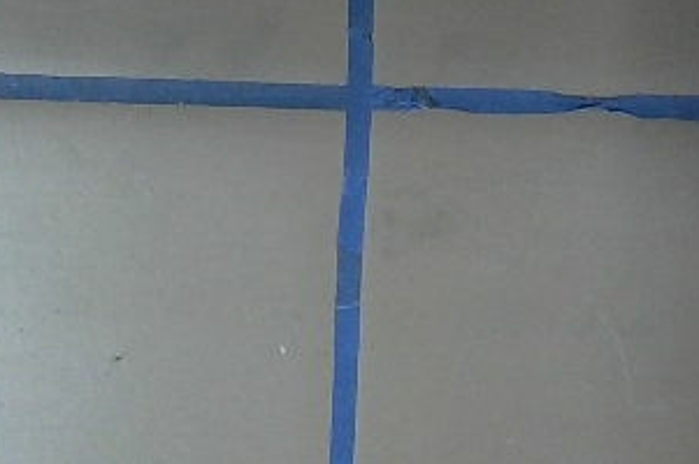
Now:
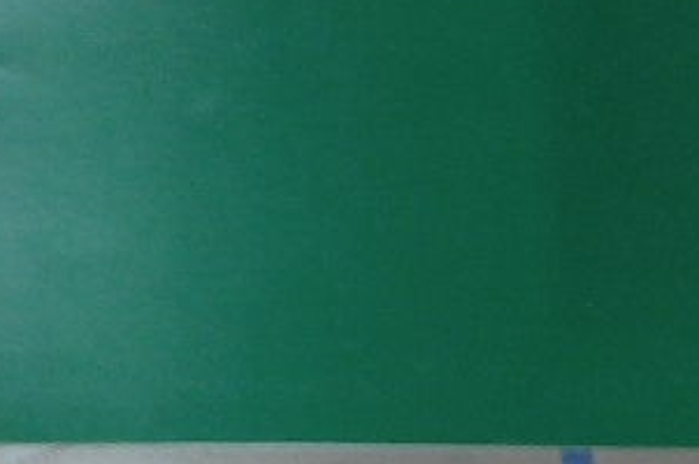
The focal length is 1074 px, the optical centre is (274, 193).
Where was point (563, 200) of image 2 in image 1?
out of view
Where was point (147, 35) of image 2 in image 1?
out of view
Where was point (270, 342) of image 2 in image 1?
out of view
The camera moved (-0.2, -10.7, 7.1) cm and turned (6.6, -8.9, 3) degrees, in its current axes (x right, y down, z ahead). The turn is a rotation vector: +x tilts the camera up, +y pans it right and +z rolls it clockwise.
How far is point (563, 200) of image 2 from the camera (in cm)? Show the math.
In image 1: out of view, so can't triangulate
Depth ≈ 28.0 cm
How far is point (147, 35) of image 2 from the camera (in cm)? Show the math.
In image 1: out of view, so can't triangulate
Depth ≈ 29.8 cm
